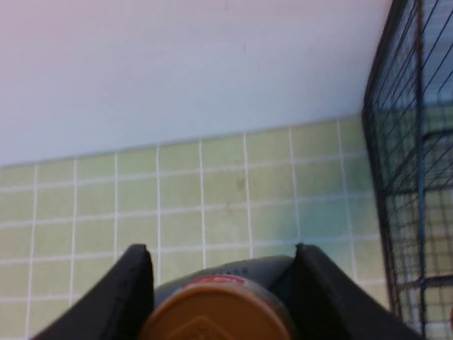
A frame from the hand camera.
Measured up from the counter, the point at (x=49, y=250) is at 0 mm.
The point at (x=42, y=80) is 182 mm above the counter.
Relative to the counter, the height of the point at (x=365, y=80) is 85 mm.
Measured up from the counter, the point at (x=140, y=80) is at 156 mm.
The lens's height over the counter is 453 mm.
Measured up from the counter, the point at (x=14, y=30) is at 246 mm.
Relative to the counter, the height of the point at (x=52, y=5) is 261 mm.
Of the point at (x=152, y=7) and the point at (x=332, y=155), the point at (x=332, y=155) is lower.
